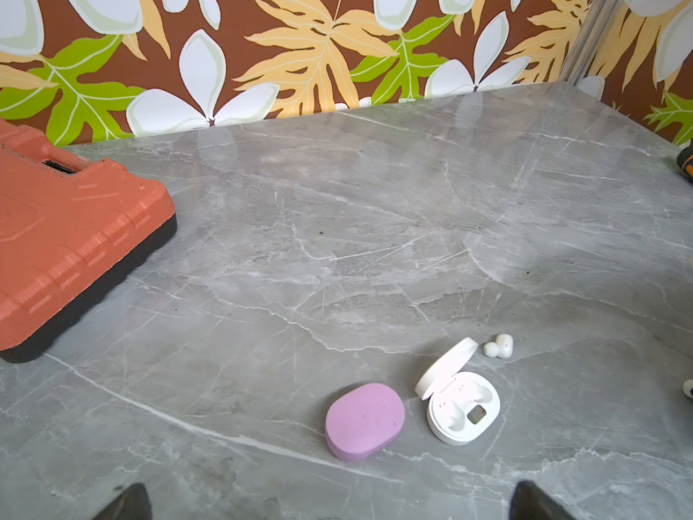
- What is the true length of the closed lilac-pink case at (364, 421), not its size in pixels in millimetres? A rough figure will do. Return JSON.
- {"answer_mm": 61}
- Where along the depth axis is the white charging case at (462, 406), counting from the camera in millimetres? A rough figure will do. Return JSON.
- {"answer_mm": 270}
